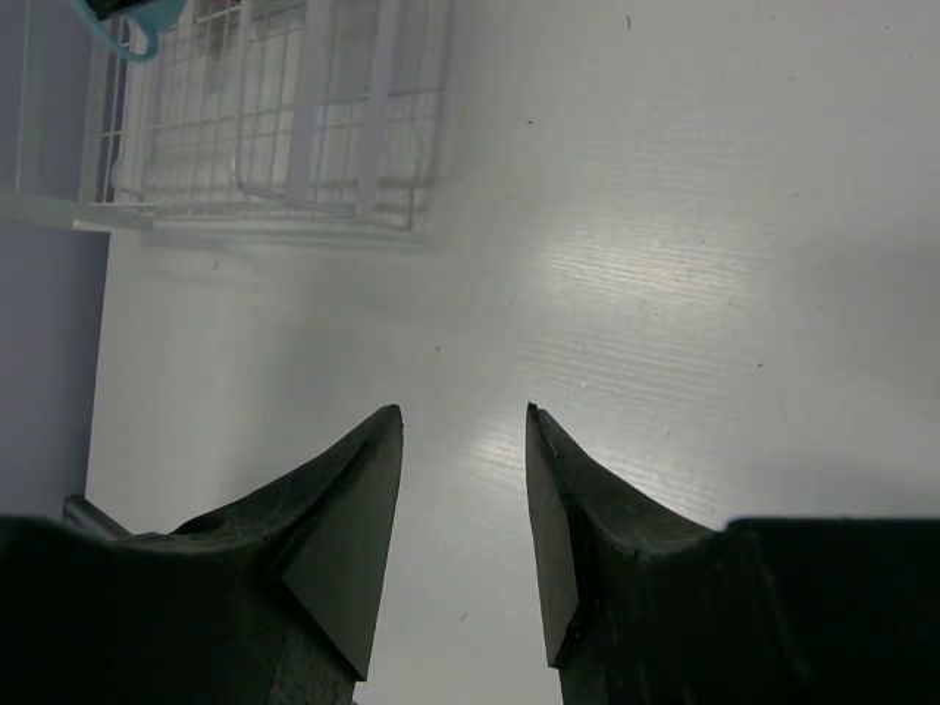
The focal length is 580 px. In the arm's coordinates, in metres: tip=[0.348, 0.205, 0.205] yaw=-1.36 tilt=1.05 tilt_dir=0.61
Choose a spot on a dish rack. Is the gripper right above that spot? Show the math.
Dish rack: at (279, 113)
Where the gripper would land: (679, 397)
Error right in the picture: about -0.330 m
Error up in the picture: about 0.238 m
Picture right, in the arm's axes = (cos(yaw), sin(yaw)) = (cos(-1.36), sin(-1.36)) = (0.209, -0.978)
Picture up, in the arm's axes = (-sin(yaw), cos(yaw)) = (0.978, 0.209)
Move = error right * picture right + error up * picture up = -0.330 * (0.209, -0.978) + 0.238 * (0.978, 0.209) = (0.164, 0.372) m
Goal = tip + move = (0.348, 0.205) + (0.164, 0.372) = (0.512, 0.577) m
Distance to move = sqrt(0.164^2 + 0.372^2) = 0.407 m
Lined up (within 0.02 m)? 0.407 >= 0.02, so no
